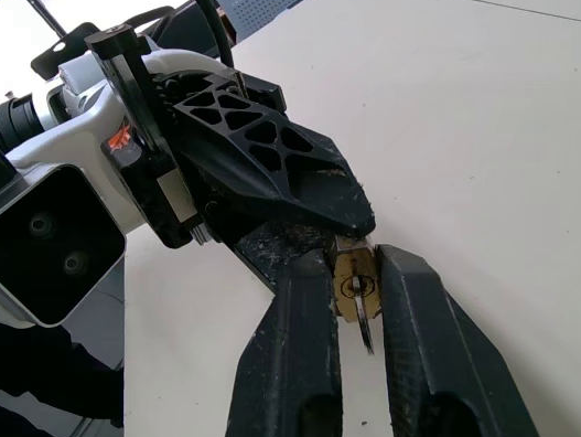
depth of the spot at pixel x=222, y=162:
116 millimetres
d(the spot at pixel x=358, y=269, the key at x=365, y=322):
14 millimetres
distance from the spot at pixel x=261, y=185 to the spot at pixel x=290, y=237:
33 millimetres
camera-to-key at x=365, y=322 distance:
101 millimetres
camera depth of the spot at pixel x=179, y=106:
131 millimetres
